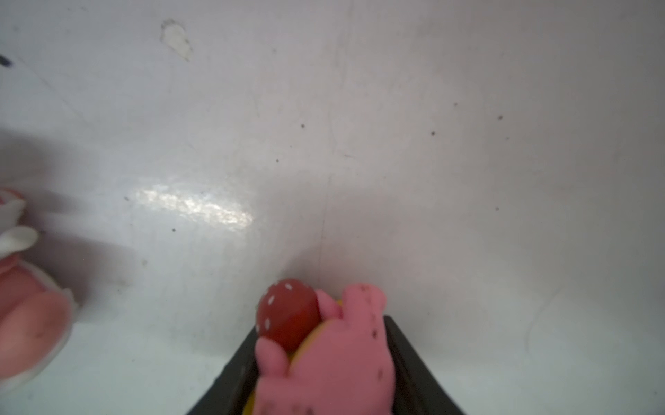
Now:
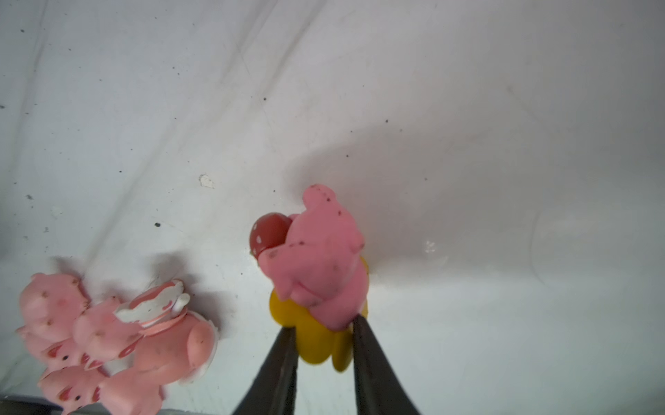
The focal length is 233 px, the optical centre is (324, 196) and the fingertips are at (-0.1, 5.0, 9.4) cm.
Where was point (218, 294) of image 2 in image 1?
[104, 248]
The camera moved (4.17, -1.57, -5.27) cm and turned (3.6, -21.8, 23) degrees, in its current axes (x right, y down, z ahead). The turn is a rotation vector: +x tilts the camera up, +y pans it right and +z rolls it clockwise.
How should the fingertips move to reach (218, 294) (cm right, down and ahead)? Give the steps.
Match in image 1: (104, 248)
Lens distortion: small
Corrected for the turn = (104, 248) rotated by (-3.6, 21.8, -23) degrees = (258, 303)
Shift in x = 258 - 218 = 40 px
Pixels from centre = 258 - 324 = -66 px
Depth = (focal length * move right - pixels from centre * move ahead) / shift = (233 * 4.17 - (-66) * (-5.27)) / 40 = (971.61 - 347.82) / 40 = 623.79 / 40 = 15.6 cm
Right of the camera: about -7.1 cm
Down from the camera: about 6.2 cm
Offset = (right, down, depth) - fingertips = (-7.1, 6.2, 15.6) - (-0.1, 5.0, 9.4) = (-7.0, 1.2, 6.2) cm
Between the fingers? no
